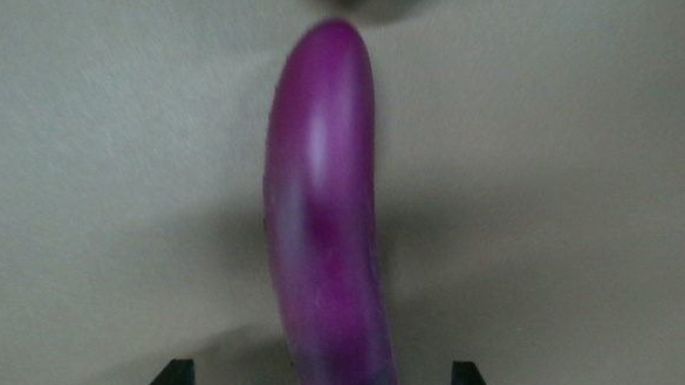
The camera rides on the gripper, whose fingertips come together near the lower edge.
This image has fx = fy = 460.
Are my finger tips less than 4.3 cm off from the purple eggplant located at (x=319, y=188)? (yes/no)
no
